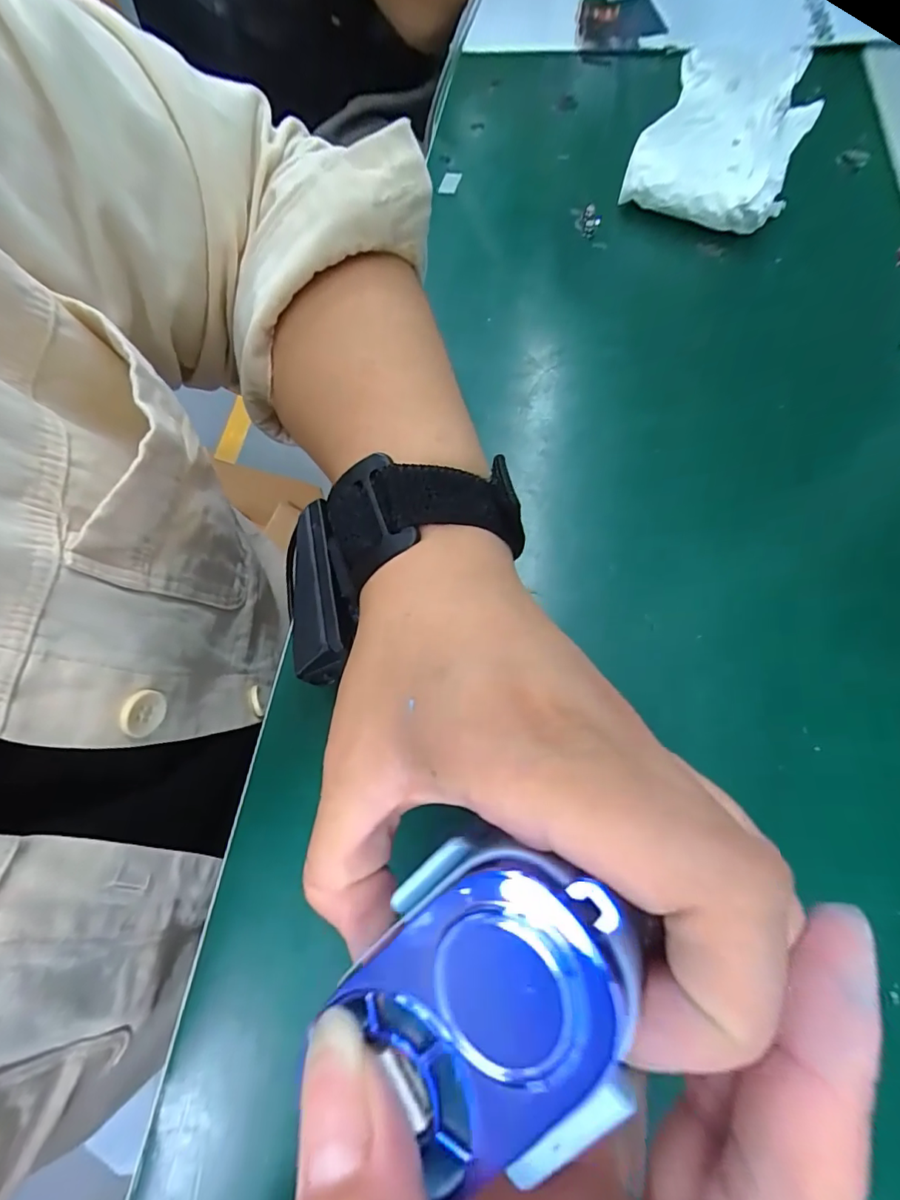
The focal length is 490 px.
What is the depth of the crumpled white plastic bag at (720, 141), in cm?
26.7
